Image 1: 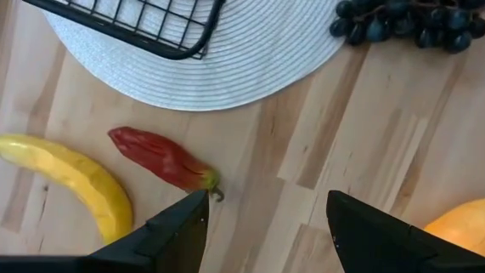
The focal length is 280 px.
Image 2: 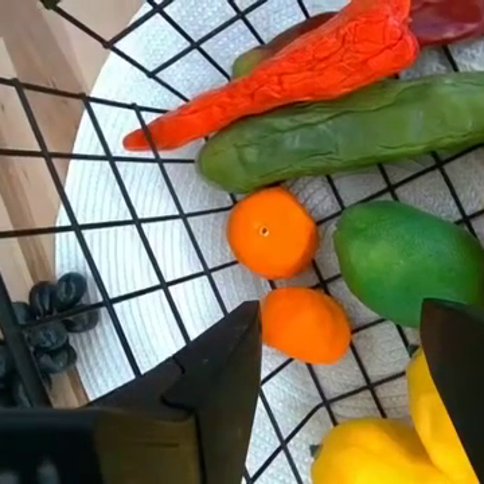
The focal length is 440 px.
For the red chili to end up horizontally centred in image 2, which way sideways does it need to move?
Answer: left
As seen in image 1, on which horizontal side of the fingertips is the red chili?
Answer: left
